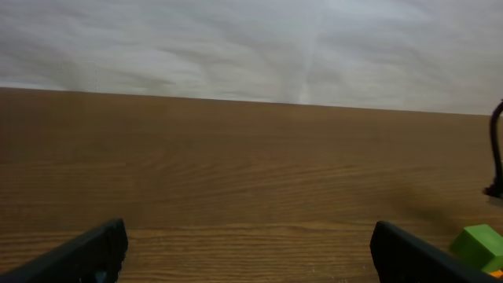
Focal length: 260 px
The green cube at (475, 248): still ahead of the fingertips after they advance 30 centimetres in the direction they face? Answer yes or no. no
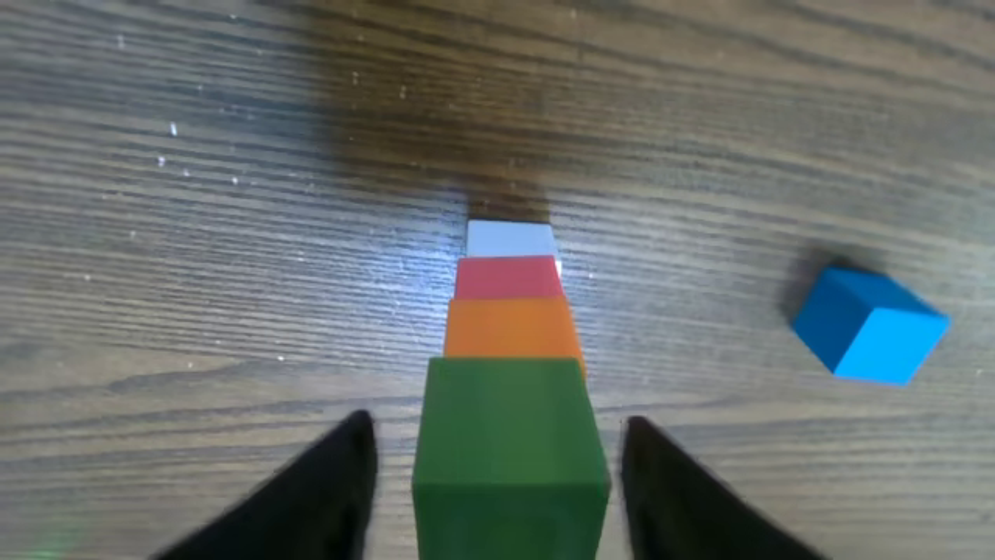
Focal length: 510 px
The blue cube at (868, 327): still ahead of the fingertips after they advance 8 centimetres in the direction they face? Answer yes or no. no
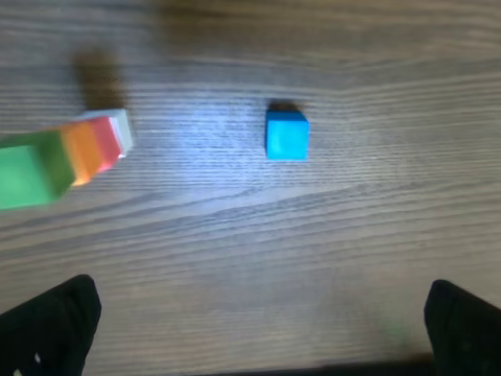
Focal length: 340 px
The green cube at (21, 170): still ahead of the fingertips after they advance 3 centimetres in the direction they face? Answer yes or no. yes
